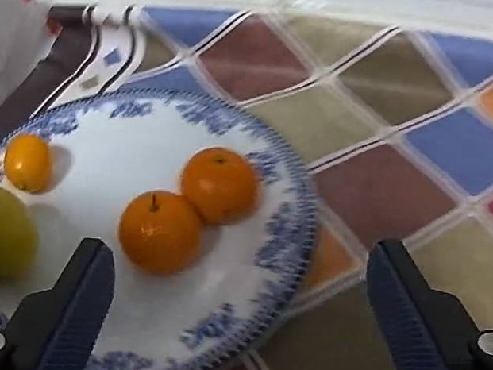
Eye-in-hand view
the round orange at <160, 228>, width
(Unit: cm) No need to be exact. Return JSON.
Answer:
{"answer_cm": 4}
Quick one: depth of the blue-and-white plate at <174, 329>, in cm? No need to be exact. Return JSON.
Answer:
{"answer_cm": 20}
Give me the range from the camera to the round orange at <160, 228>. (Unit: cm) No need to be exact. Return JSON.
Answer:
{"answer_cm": 22}
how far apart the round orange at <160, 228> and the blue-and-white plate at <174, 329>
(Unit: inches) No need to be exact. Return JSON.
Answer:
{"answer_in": 2}
